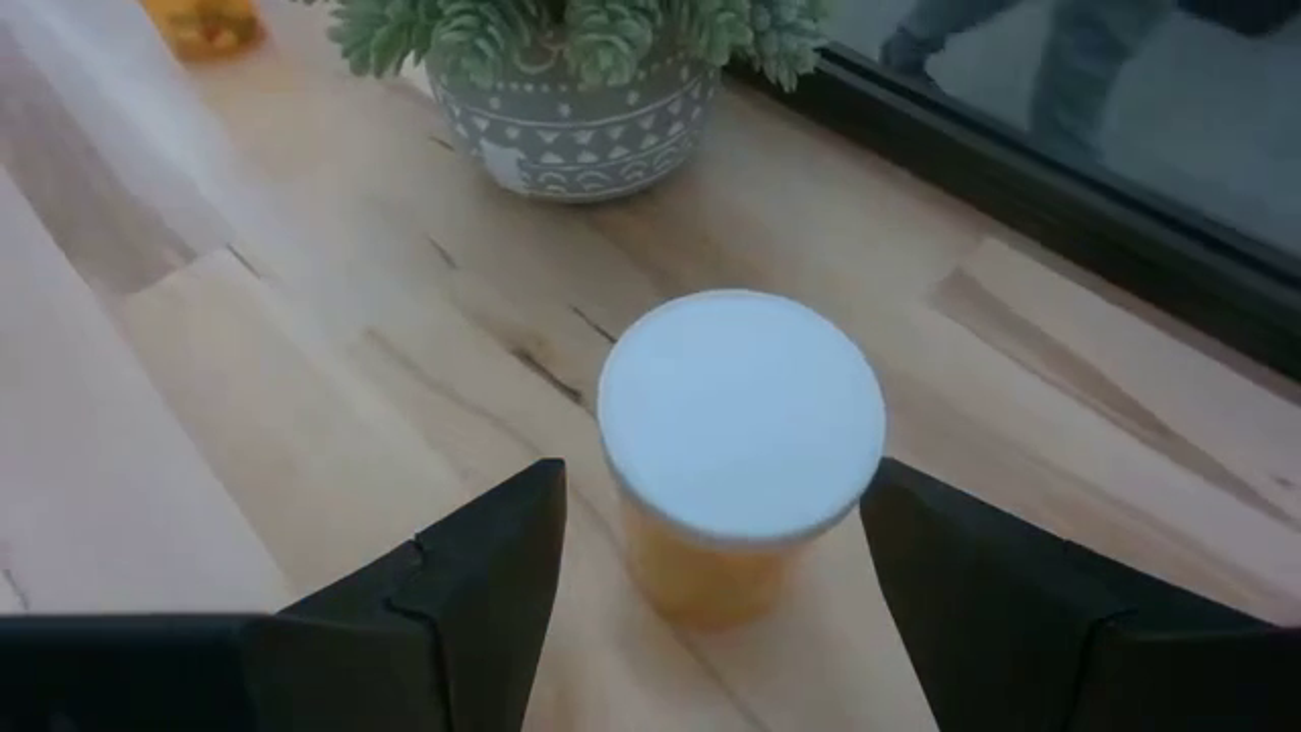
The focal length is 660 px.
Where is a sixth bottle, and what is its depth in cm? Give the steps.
Pixel: (742, 440)
Endpoints: (617, 480), (884, 427)
Size in pixels = √((884 − 617)² + (480 − 427)²) = 272 px
Real size ≈ 4.0 cm
Distance = focal length × real size / size in pixels = 660 × 4.0 / 272 = 9.7 cm
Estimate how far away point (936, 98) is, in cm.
22.8
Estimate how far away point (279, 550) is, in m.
0.155
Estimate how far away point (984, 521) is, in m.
0.080
